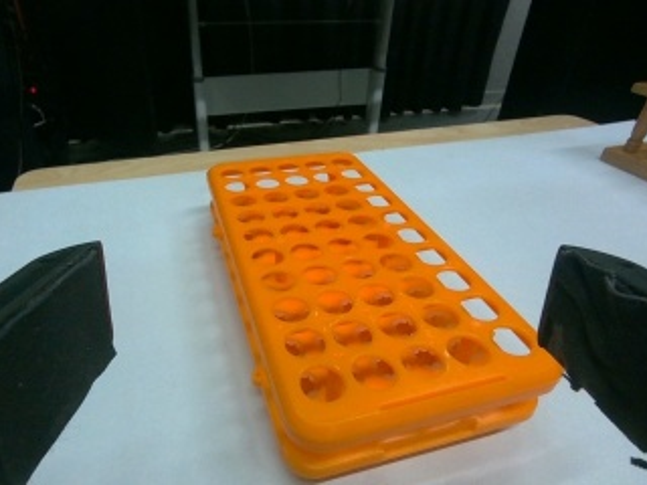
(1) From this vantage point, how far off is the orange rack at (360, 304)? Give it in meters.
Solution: 0.218 m
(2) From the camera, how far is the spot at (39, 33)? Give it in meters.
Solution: 1.588 m
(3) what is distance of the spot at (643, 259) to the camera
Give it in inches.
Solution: 14.2 in
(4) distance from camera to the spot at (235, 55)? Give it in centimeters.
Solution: 183.2 cm
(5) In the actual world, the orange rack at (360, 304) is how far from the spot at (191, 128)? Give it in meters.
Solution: 2.129 m
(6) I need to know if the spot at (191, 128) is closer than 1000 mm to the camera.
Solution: no
